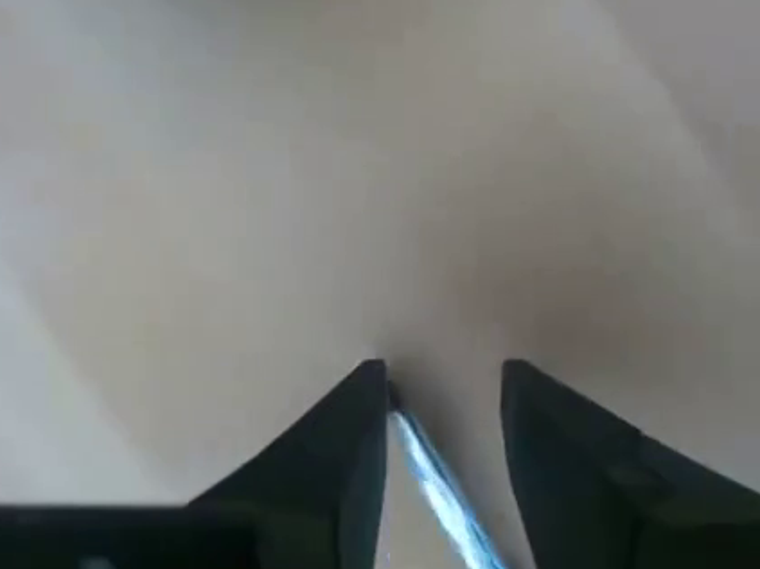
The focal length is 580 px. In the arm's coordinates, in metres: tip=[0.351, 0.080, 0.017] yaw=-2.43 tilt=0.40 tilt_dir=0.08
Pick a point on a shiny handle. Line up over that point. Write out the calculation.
Shiny handle: at (442, 499)
Going straight down, the gripper lands at: (464, 382)
Offset right in the image ≈ -0.004 m
Offset up in the image ≈ -0.028 m
Image right, in the arm's axes = (cos(yaw), sin(yaw)) = (cos(-2.43), sin(-2.43)) = (-0.757, -0.653)
Image up, in the arm's axes = (-sin(yaw), cos(yaw)) = (0.653, -0.757)
Move = offset right · image right + offset up · image up = -0.004 · (-0.757, -0.653) + (-0.028) · (0.653, -0.757) = (-0.015, 0.024) m
Goal = tip + move = (0.351, 0.080) + (-0.015, 0.024) = (0.336, 0.104) m
Length of the move = √((-0.015)² + 0.024²) = 0.028 m
Already lined up (within 0.02 m)? 0.028 ≥ 0.02, so no
